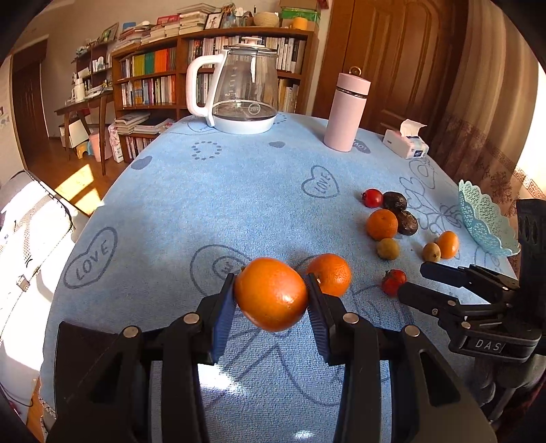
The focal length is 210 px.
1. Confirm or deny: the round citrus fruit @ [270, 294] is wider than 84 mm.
no
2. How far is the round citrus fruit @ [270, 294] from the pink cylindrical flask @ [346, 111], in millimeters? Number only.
385
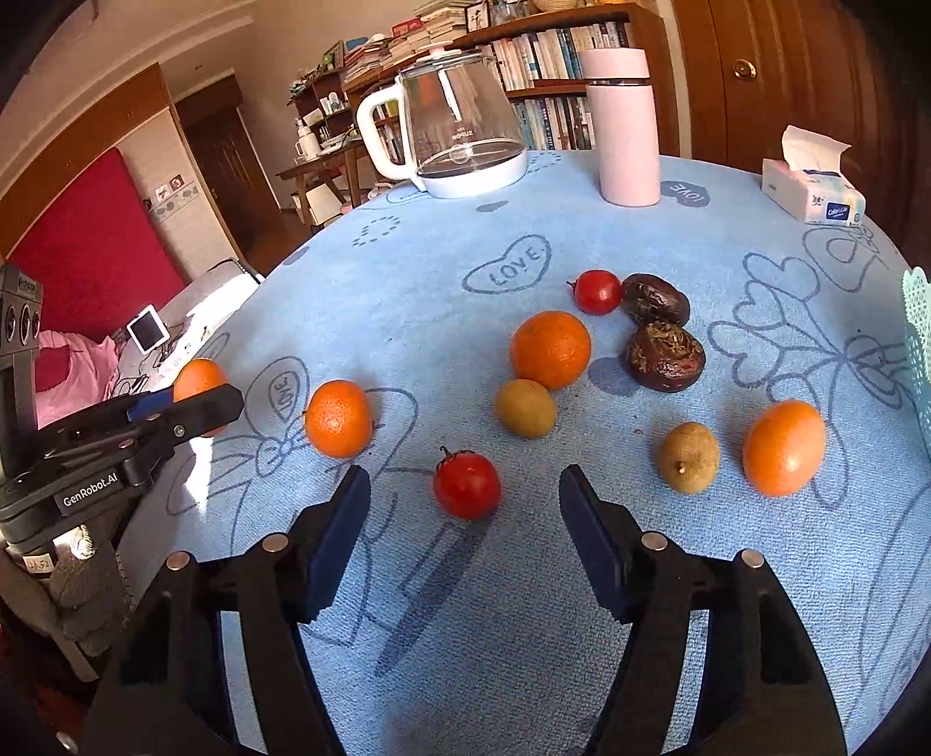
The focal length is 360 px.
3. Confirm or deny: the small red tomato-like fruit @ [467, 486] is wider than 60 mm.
no
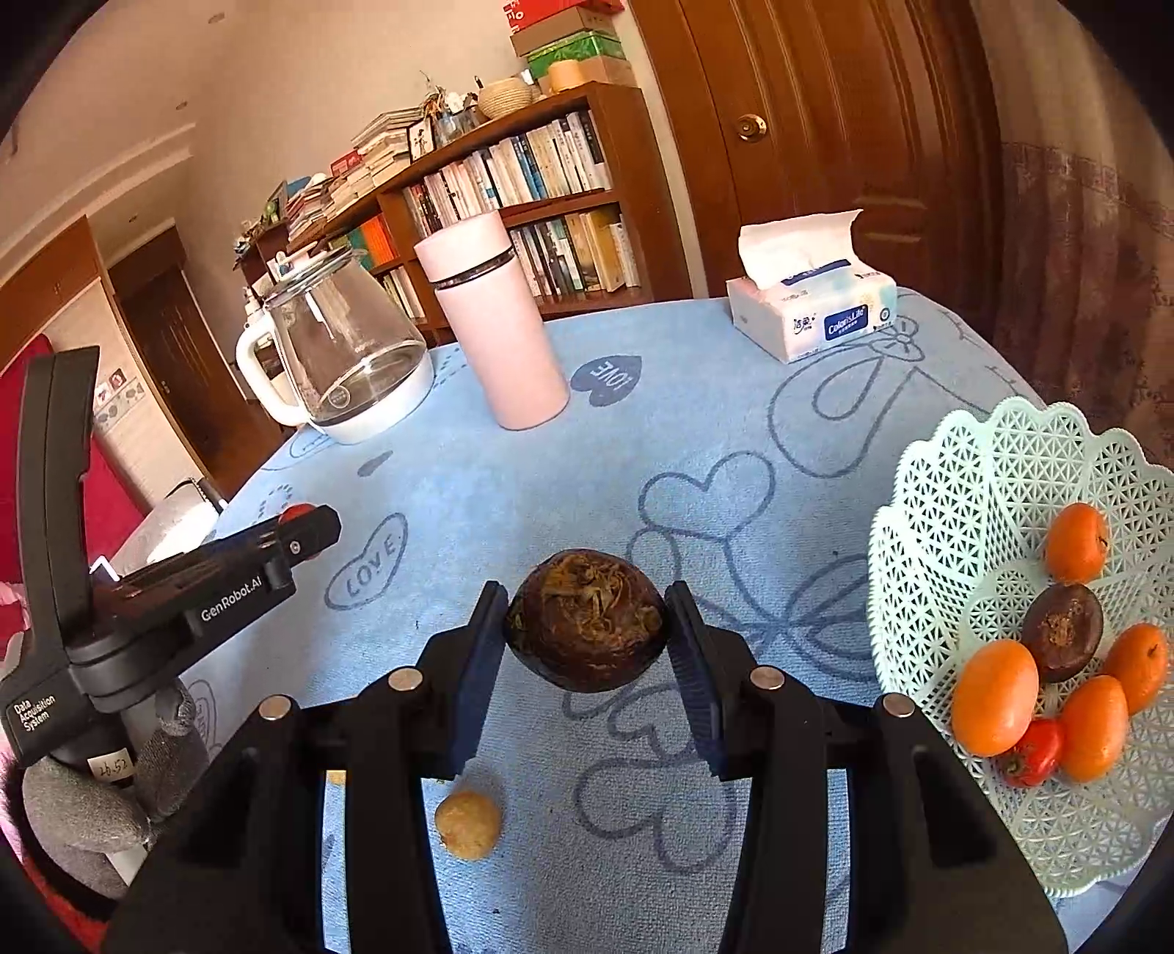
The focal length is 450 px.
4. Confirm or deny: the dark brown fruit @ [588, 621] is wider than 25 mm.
yes
